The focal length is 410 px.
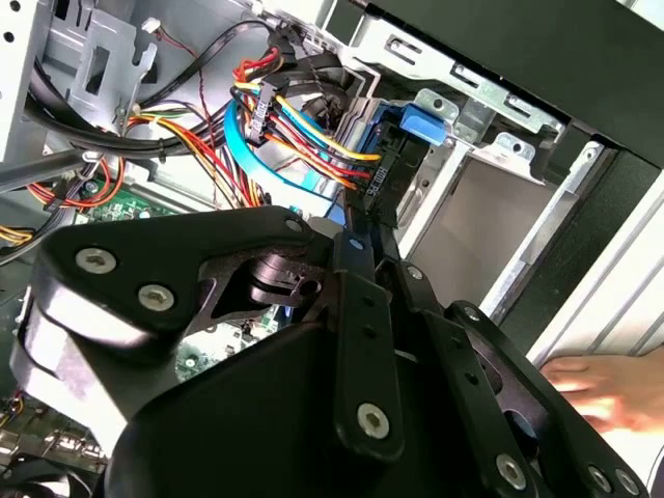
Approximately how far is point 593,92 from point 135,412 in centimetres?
16.3

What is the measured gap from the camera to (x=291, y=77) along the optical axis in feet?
0.755

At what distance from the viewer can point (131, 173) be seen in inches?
12.00

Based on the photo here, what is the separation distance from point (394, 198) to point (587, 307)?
296 millimetres

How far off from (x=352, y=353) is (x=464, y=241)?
20.1 cm

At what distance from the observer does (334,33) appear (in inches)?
5.37

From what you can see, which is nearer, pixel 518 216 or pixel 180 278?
pixel 180 278

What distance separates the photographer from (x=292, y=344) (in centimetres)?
8.3

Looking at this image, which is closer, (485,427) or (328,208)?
(485,427)

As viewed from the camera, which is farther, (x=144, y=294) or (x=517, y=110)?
(x=517, y=110)

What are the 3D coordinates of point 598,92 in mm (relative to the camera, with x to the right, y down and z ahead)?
(92, -53, 139)

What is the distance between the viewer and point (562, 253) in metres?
0.159

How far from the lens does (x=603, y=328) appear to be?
14.88 inches

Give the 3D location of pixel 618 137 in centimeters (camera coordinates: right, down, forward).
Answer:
(10.3, -3.9, 14.5)

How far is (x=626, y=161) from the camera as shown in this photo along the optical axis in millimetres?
148

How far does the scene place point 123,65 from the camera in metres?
0.236

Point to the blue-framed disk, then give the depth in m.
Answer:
(424, 125), 0.151 m

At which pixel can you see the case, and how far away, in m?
(581, 52), 0.135 m

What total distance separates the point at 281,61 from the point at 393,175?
0.109 meters
